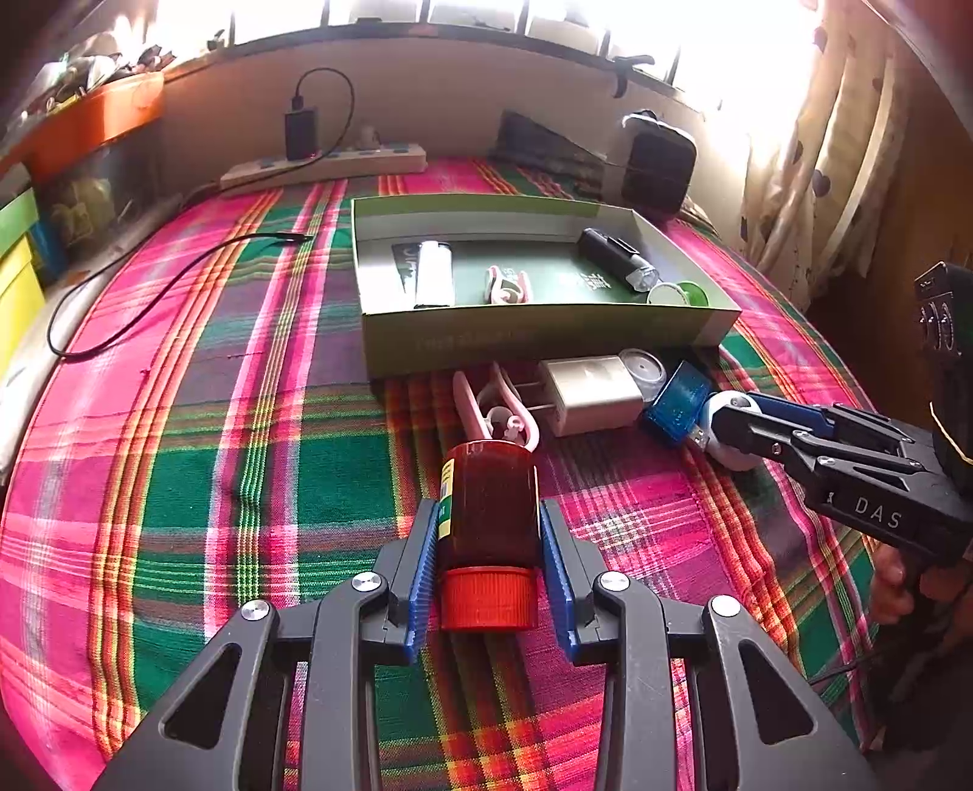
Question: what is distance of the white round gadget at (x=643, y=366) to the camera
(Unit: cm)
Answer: 17.1

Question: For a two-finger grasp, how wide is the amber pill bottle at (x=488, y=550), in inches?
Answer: 1.1

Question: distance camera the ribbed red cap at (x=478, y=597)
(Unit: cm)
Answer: 9.0

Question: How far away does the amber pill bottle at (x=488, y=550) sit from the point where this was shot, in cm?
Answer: 9.6

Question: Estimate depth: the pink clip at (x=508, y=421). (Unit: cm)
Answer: 13.9

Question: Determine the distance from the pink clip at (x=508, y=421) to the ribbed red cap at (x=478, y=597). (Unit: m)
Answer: 0.068

